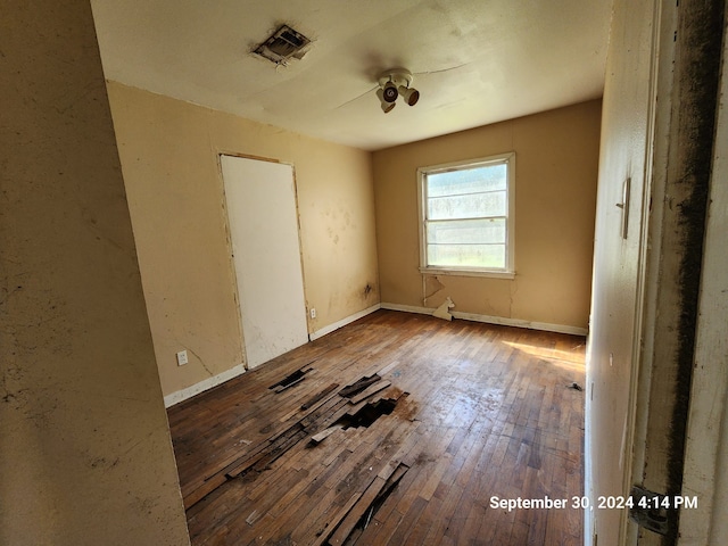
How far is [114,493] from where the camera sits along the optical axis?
786mm

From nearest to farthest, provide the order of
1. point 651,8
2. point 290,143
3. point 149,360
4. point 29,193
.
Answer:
1. point 651,8
2. point 29,193
3. point 149,360
4. point 290,143

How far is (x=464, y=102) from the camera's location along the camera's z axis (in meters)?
2.92

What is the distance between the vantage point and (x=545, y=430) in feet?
6.50

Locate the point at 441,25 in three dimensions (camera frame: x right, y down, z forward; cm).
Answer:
(46, -145, 177)

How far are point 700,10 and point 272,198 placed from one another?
329cm

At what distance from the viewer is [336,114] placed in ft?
9.91

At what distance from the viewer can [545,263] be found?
3.56 m

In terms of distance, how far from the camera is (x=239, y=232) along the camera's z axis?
2.99 m

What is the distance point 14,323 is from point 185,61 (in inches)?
80.4

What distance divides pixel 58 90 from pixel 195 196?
2.11 meters

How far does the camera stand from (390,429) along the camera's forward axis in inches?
82.0

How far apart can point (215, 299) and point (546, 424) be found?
2828 millimetres

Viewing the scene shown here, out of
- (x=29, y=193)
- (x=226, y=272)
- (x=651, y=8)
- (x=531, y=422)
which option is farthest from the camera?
(x=226, y=272)

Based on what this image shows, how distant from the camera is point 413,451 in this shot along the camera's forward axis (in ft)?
6.14

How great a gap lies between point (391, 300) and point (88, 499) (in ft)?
14.2

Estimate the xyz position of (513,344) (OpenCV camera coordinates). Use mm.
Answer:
(1650, 784, 3338)

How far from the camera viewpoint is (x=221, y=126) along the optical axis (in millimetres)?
2820

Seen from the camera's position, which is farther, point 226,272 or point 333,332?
point 333,332

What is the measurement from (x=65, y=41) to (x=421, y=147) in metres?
3.99

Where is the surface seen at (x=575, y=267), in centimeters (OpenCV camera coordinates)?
(235, -6, 338)

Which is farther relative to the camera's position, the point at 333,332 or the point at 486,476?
the point at 333,332

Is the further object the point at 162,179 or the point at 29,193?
the point at 162,179
